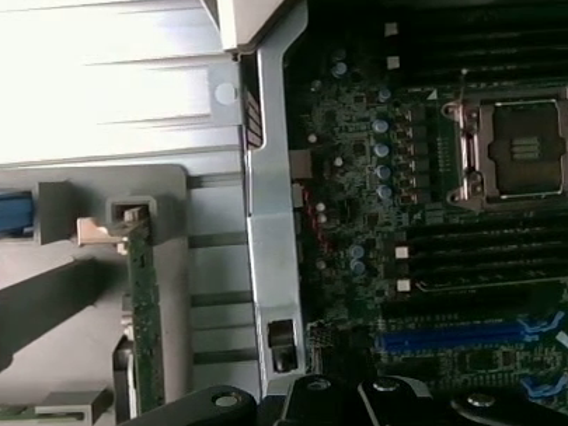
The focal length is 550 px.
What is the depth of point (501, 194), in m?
0.348
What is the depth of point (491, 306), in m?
0.353
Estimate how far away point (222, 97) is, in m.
0.215
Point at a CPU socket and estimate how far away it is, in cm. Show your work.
Location: (523, 142)
Edges: (520, 91), (527, 208)
Span in the image = √((527 − 520)² + (208 − 91)²) = 117 px
Actual span ≈ 7.4 cm
Depth = focal length × actual span / span in the image = 550 × 7.4 / 117 = 34.8 cm
